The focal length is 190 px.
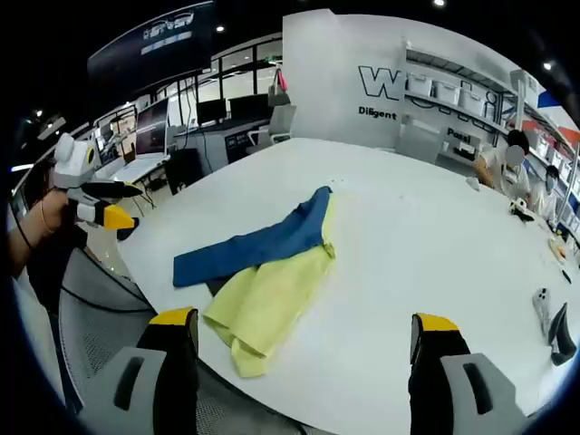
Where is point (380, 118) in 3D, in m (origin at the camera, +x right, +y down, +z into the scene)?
(1.083, -1.489, 2.146)

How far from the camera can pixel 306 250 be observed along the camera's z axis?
1.135ft

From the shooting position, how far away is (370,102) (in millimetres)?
2082

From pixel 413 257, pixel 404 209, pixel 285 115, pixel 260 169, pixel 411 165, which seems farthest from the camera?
pixel 285 115

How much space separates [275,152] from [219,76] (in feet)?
13.34

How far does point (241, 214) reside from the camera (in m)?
0.47

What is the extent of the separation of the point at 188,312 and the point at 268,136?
2.43 meters

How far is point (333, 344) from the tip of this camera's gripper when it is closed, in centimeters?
14.1

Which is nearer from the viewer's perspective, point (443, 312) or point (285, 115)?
point (443, 312)

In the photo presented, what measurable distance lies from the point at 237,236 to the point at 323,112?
268.8 cm

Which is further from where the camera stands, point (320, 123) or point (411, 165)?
point (320, 123)

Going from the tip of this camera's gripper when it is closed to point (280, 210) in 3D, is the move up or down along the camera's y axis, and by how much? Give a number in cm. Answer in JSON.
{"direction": "up", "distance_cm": 9.7}

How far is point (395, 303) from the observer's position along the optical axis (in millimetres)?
264

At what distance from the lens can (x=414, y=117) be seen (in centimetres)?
187.7

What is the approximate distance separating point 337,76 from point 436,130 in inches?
60.68

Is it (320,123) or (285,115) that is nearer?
(285,115)

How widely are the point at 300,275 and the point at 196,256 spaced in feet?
0.72

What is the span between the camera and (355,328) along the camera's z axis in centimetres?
23.7

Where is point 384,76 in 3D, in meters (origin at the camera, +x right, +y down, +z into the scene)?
(1.112, -2.000, 1.766)

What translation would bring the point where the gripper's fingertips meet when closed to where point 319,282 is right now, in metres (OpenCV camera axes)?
(0.019, 0.035, 0.176)

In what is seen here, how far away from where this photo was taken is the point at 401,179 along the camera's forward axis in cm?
64.8

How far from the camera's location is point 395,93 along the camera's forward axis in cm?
184.8

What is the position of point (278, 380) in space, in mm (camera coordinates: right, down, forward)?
(-27, 189, 179)

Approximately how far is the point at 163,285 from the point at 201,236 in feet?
0.48

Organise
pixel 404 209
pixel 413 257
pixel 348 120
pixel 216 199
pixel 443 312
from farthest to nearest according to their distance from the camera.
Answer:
pixel 348 120, pixel 216 199, pixel 404 209, pixel 413 257, pixel 443 312

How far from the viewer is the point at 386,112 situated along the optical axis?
6.762ft

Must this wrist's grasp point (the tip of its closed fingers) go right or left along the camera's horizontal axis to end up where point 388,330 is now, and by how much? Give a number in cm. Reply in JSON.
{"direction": "right", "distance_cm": 11.6}
